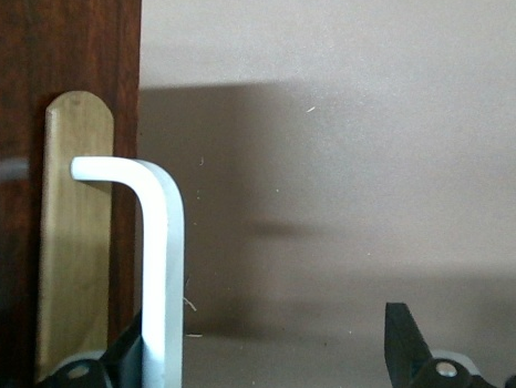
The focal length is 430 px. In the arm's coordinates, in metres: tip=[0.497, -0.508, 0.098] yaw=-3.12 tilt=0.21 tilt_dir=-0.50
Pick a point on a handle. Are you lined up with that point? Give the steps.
Handle: pixel (160, 264)
Spot straight below the gripper: (322, 259)
Gap right in the picture ~ -0.020 m
Gap up in the picture ~ 0.032 m
Picture right, in the arm's axes = (cos(yaw), sin(yaw)) = (cos(-3.12), sin(-3.12)) = (-1.000, -0.022)
Picture up, in the arm's axes = (-sin(yaw), cos(yaw)) = (0.022, -1.000)
Move = gap right * picture right + gap up * picture up = -0.020 * (-1.000, -0.022) + 0.032 * (0.022, -1.000) = (0.021, -0.032) m
Goal = tip + move = (0.497, -0.508) + (0.021, -0.032) = (0.518, -0.540) m
Distance to move = sqrt(0.021**2 + (-0.032)**2) = 0.038 m
Lined up (within 0.02 m)? 0.038 >= 0.02, so no
